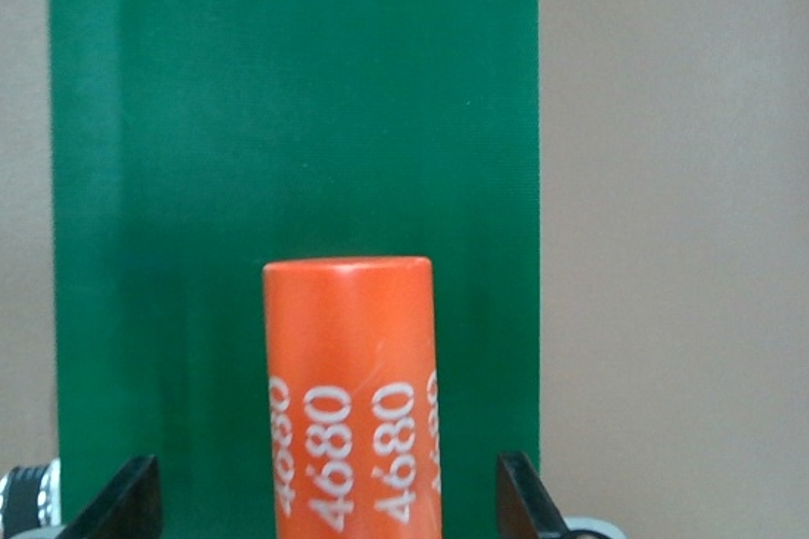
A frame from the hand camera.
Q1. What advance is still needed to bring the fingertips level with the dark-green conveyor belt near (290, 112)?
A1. 18 millimeters.

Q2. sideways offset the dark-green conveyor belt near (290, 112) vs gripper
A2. 13 millimeters to the left.

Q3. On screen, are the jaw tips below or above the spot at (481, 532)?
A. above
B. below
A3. A. above

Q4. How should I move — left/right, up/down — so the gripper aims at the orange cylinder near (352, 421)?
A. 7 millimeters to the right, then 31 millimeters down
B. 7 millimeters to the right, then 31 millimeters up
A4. B. 7 millimeters to the right, then 31 millimeters up

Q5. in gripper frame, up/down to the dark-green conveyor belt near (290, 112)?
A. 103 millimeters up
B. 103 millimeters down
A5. A. 103 millimeters up

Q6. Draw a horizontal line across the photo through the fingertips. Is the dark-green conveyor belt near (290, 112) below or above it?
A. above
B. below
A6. A. above

